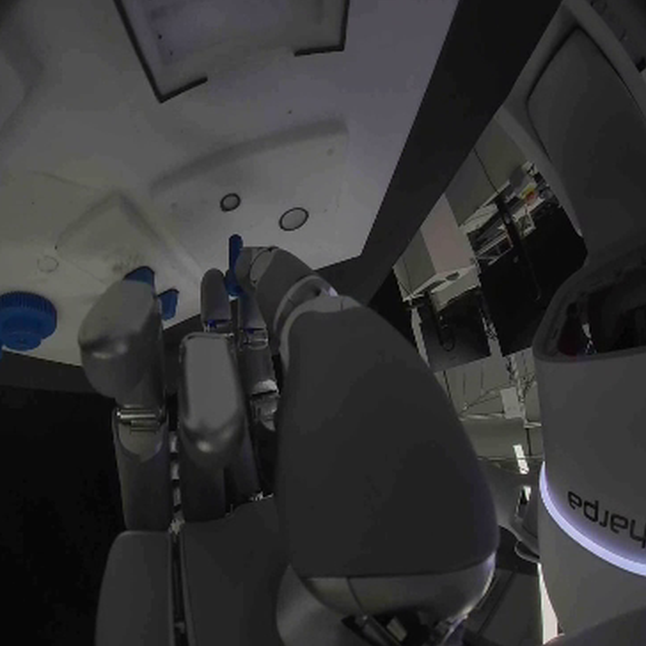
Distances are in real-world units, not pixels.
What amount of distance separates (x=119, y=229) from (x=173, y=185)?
0.043m

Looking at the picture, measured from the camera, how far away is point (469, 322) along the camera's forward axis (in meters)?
1.396

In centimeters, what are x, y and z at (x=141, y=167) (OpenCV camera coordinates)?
(-8.7, -6.5, 8.7)

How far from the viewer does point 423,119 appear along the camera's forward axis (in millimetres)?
133

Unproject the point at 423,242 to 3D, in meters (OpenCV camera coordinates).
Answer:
(0.521, -0.340, 1.166)

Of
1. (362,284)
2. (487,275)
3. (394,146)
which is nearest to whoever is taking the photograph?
(394,146)

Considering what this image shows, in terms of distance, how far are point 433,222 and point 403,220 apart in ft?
3.862

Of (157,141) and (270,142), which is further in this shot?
(270,142)

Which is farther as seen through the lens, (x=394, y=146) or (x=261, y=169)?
(x=394, y=146)

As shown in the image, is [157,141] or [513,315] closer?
[157,141]

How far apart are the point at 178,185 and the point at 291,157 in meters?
0.062

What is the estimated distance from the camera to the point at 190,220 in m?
0.129

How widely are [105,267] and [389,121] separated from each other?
0.199 meters

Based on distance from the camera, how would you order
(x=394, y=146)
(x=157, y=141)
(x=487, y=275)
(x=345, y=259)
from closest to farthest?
(x=157, y=141) → (x=394, y=146) → (x=345, y=259) → (x=487, y=275)

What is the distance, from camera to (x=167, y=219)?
0.391 feet

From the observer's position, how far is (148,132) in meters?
0.076

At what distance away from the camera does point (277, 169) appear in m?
0.125

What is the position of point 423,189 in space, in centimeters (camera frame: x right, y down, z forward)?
(9.6, -10.3, 20.6)

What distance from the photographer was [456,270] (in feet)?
4.312

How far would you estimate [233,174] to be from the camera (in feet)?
0.377

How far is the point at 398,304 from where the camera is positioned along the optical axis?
1187mm

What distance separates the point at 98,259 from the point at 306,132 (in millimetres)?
144

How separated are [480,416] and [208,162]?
11.479 feet
